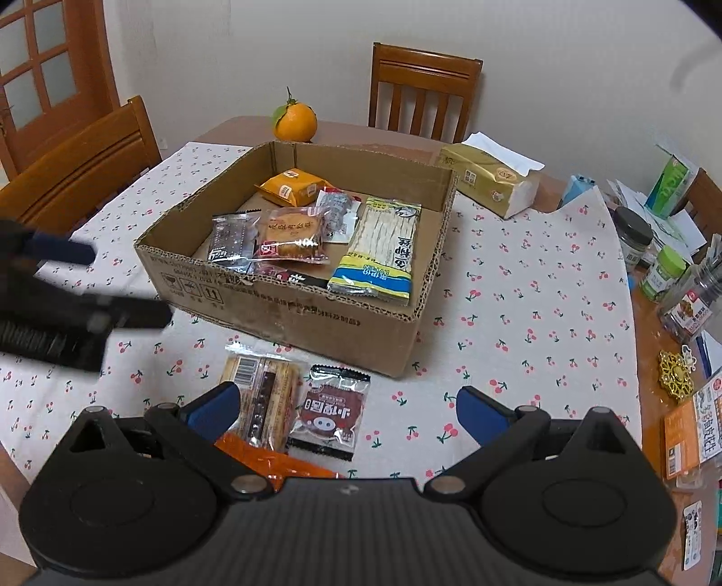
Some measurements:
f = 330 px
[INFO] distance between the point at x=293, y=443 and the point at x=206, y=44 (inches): 66
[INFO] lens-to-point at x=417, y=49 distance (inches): 36
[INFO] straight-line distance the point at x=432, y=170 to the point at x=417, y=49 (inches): 37
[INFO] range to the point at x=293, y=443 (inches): 9
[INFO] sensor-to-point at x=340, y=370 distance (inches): 10
